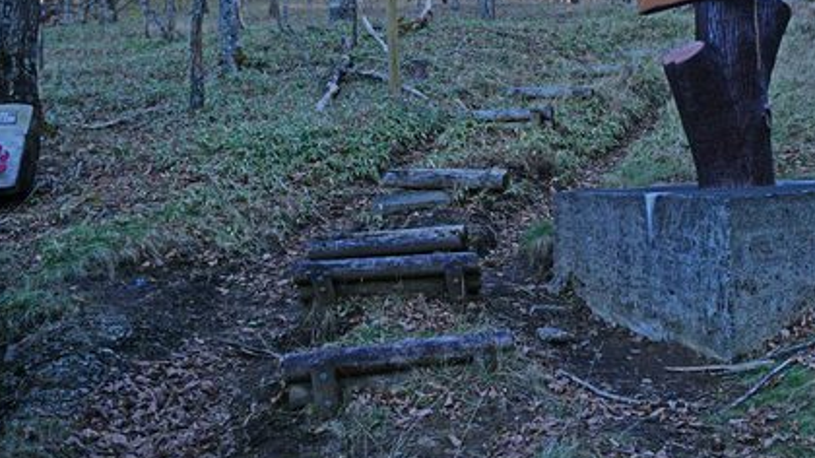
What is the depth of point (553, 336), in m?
5.414
